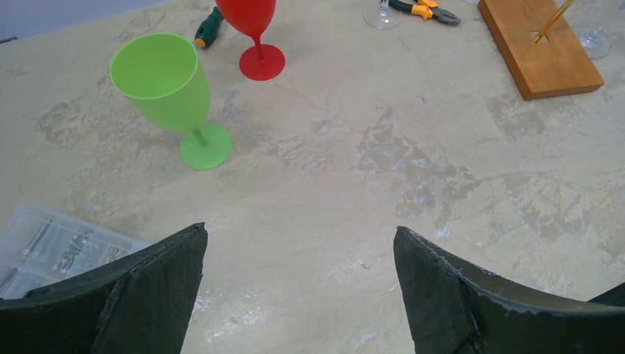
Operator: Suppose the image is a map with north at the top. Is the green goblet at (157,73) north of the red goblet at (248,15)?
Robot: no
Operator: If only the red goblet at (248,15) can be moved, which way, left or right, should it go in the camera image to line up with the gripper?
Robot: right
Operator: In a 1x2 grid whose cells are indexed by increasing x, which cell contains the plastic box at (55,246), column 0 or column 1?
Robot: column 0
